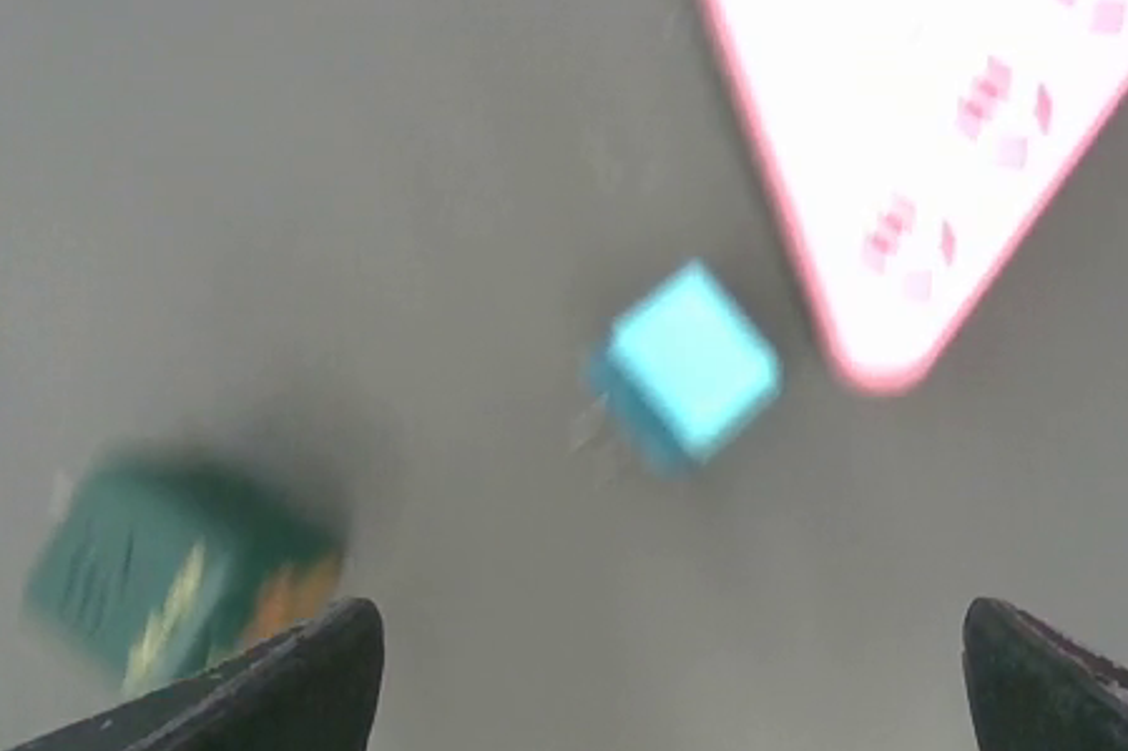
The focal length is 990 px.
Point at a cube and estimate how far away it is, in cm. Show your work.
Pixel: (682, 370)
Edges: (619, 424), (749, 320)
Size in pixels = √((749 - 619)² + (424 - 320)²) = 166 px
Real size ≈ 4.7 cm
Depth = focal length × real size / size in pixels = 990 × 4.7 / 166 = 28.0 cm
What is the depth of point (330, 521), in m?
0.32
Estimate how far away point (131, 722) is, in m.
0.10
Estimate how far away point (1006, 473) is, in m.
0.28
